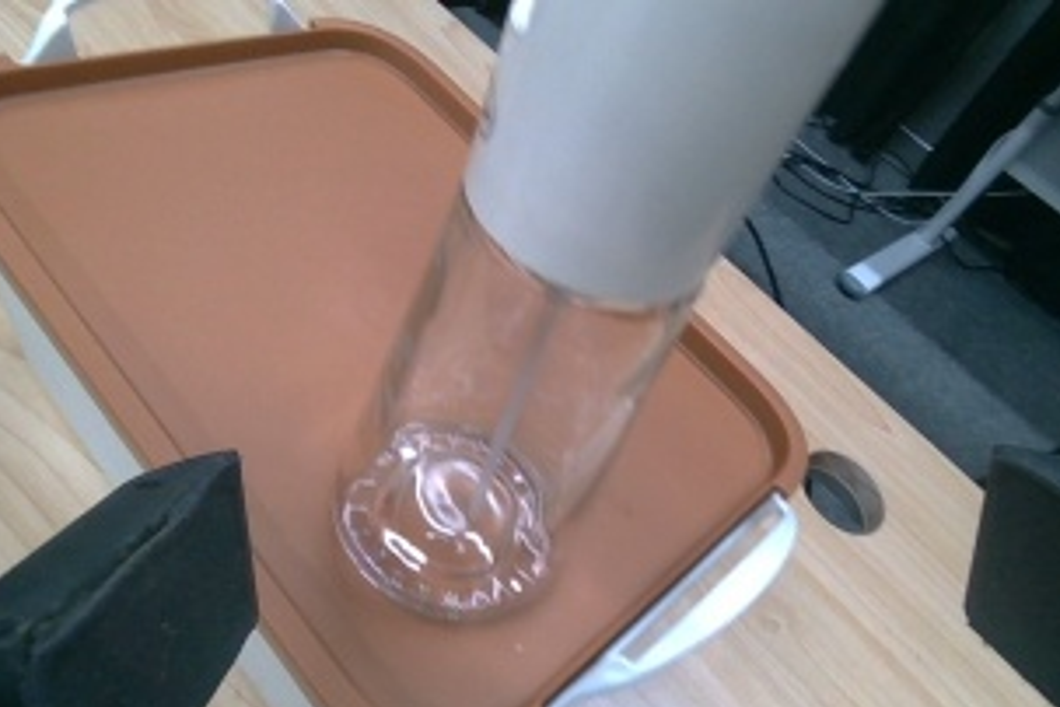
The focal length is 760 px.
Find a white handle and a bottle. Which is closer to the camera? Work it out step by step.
White handle: pixel (753, 551), depth ≈ 19.2 cm
Bottle: pixel (655, 96), depth ≈ 9.4 cm
Compare the depths: 9.4 < 19.2
Closer: bottle
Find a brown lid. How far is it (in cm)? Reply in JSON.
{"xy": [201, 190], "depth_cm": 24.1}
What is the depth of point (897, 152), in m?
2.04
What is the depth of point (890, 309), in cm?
164.2
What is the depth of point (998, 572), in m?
0.09
